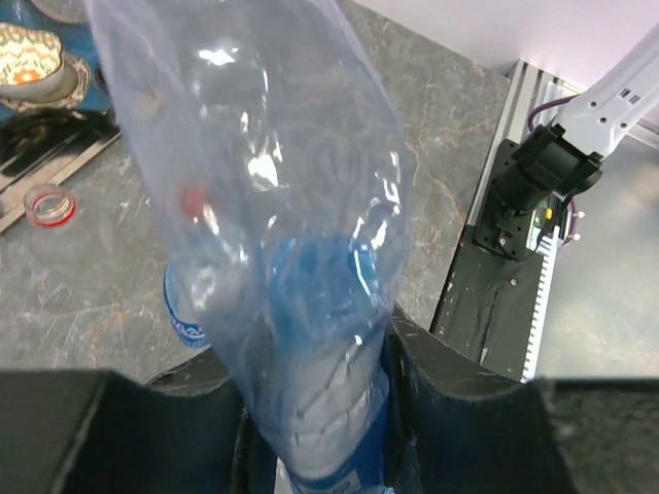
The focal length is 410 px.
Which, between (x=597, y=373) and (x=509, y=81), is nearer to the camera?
(x=597, y=373)

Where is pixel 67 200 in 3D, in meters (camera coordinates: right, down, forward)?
(-0.191, -0.035, 0.285)

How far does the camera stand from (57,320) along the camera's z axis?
0.38 meters

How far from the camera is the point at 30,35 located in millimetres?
460

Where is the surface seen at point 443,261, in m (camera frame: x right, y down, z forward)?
(0.134, 0.017, 0.503)

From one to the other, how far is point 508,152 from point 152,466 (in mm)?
634

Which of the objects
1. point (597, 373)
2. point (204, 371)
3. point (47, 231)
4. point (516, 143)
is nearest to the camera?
point (204, 371)

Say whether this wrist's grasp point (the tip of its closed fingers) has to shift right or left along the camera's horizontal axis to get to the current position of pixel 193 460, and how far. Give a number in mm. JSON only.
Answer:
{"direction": "left", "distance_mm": 19}

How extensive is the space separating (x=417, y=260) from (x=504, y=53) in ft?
1.52

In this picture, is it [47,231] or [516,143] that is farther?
[516,143]

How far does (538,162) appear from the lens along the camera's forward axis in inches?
17.90

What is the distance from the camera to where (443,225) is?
0.53 metres

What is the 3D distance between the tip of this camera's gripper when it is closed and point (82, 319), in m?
0.35

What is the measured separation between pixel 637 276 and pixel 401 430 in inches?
24.54

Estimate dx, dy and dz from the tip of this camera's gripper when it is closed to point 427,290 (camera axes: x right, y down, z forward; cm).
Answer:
(11.2, 3.2, 33.3)

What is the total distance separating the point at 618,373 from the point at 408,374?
53.6 cm

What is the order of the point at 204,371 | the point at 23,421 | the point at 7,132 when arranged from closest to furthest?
the point at 23,421, the point at 204,371, the point at 7,132

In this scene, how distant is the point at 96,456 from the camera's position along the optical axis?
0.114 ft

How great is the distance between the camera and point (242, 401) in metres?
0.07

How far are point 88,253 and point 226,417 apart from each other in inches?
13.98

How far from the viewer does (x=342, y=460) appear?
0.199ft

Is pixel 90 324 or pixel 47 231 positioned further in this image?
pixel 90 324

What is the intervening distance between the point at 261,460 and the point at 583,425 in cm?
7.7

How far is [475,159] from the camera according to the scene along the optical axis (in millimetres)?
589

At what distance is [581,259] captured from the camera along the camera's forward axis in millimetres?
549

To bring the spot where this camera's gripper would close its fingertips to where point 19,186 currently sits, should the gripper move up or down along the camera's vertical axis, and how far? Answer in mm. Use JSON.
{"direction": "up", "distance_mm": 85}

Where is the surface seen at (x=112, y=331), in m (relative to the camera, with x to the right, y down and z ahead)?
(-0.217, 0.081, 0.391)
